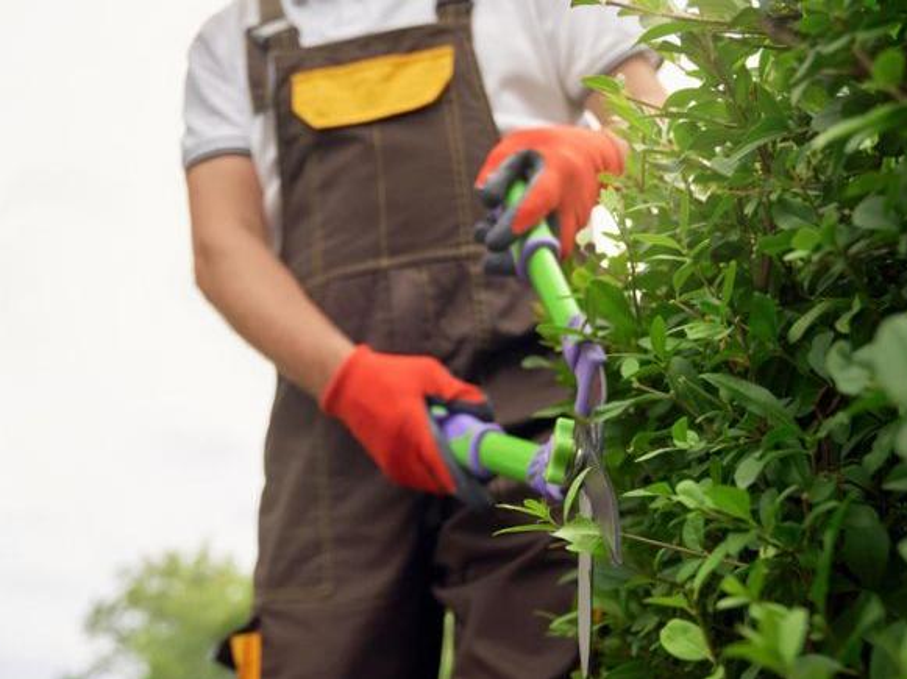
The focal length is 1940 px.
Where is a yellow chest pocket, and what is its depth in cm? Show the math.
Pixel: (370, 88)
Opposite edges: (292, 105), (451, 69)
Apparent size = √((451 - 292)² + (105 - 69)²) = 163 px
Real size ≈ 17.4 cm
Depth = focal length × real size / apparent size = 1940 × 17.4 / 163 = 207.1 cm
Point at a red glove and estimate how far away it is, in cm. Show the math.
Pixel: (398, 412)
Opposite edges: (352, 353), (456, 487)
Apparent size = √((456 - 352)² + (487 - 353)²) = 170 px
Real size ≈ 16.6 cm
Depth = focal length × real size / apparent size = 1940 × 16.6 / 170 = 189.4 cm
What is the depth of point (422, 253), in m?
1.993
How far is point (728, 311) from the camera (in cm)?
127.9
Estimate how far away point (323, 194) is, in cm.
206.7
